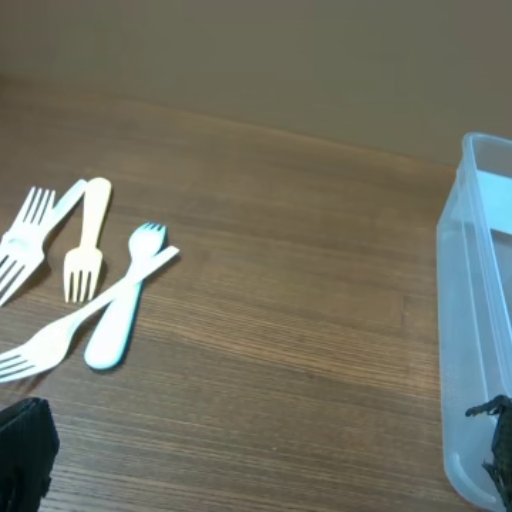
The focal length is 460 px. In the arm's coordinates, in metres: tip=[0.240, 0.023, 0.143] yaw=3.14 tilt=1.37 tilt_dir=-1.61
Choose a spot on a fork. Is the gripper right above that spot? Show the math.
Fork: at (37, 356)
Spot straight below the gripper: below the picture
Error right in the picture ≈ -0.121 m
Error up in the picture ≈ 0.128 m
Picture right, in the arm's axes = (cos(yaw), sin(yaw)) = (cos(3.14), sin(3.14)) = (-1.000, 0.002)
Picture up, in the arm's axes = (-sin(yaw), cos(yaw)) = (-0.002, -1.000)
Move = error right × picture right + error up × picture up = -0.121 × (-1.000, 0.002) + 0.128 × (-0.002, -1.000) = (0.121, -0.128) m
Goal = tip + move = (0.240, 0.023) + (0.121, -0.128) = (0.361, -0.105) m
Distance to move = √(0.121² + (-0.128)²) = 0.176 m
Lined up (within 0.02 m)? 0.176 ≥ 0.02, so no
